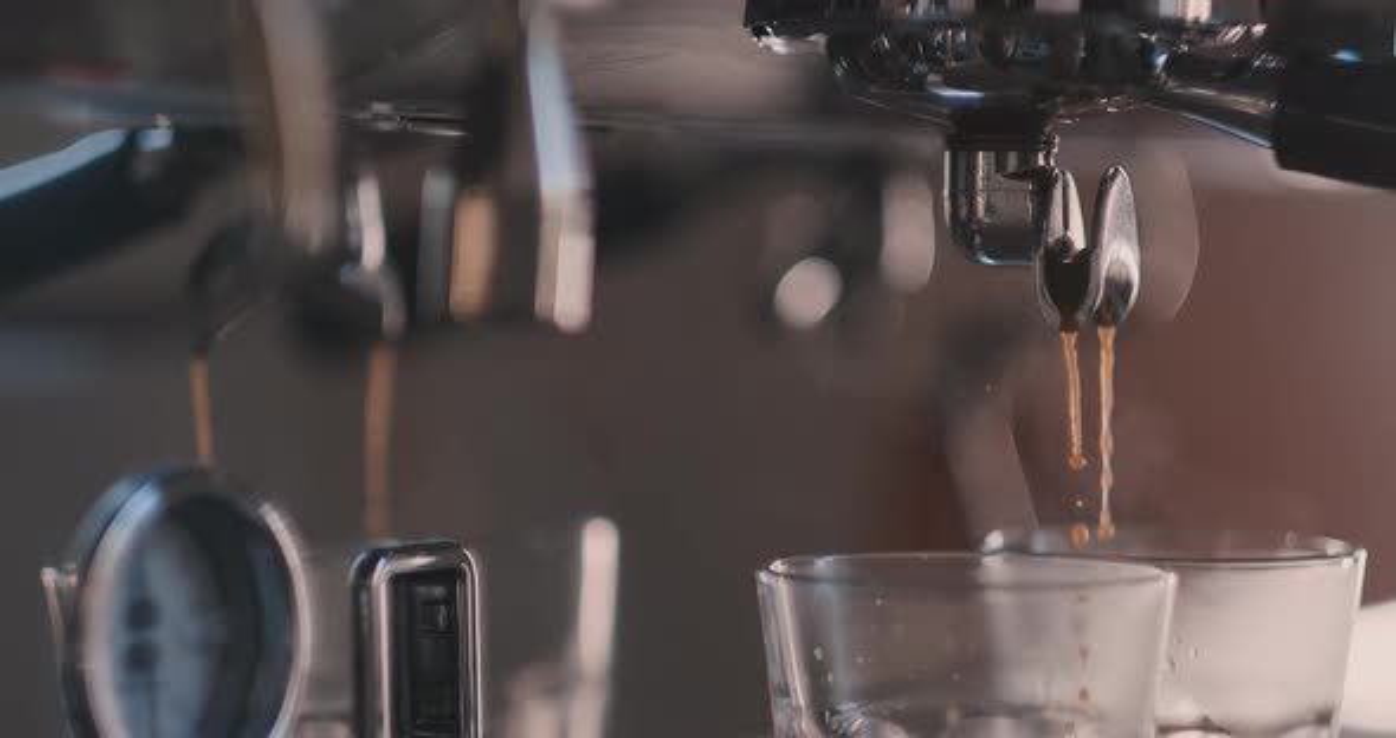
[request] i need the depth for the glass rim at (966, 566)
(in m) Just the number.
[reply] 0.490
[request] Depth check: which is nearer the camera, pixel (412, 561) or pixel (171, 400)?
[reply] pixel (412, 561)
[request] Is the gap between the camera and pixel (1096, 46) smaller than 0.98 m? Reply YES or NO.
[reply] YES.
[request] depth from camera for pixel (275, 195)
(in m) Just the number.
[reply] 0.429
